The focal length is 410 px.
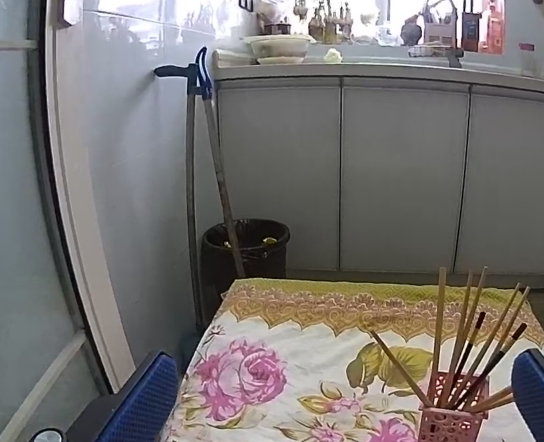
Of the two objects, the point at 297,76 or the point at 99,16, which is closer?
the point at 99,16

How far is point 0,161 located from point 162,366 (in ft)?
1.268

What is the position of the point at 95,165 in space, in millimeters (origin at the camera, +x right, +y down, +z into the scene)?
(-326, -102, 700)

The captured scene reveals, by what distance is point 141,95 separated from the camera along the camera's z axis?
0.851m

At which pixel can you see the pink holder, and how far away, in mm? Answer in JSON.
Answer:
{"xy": [448, 435], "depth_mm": 385}

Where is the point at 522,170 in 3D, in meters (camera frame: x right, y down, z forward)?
(0.809, -0.176, 1.159)

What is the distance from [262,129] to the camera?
130.4cm

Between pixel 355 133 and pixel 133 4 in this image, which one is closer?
pixel 133 4

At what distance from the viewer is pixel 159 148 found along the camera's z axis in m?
0.955

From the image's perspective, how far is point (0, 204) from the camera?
370 mm

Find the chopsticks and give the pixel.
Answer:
(471, 338)

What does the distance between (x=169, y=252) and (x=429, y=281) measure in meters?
0.889

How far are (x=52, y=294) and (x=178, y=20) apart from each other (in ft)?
2.630

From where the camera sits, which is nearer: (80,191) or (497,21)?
(80,191)

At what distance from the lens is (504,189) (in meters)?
1.194

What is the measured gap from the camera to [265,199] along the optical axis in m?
1.382

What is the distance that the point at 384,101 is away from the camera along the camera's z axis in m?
1.192

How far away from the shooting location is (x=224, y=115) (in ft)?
4.317

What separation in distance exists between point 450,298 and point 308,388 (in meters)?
0.364
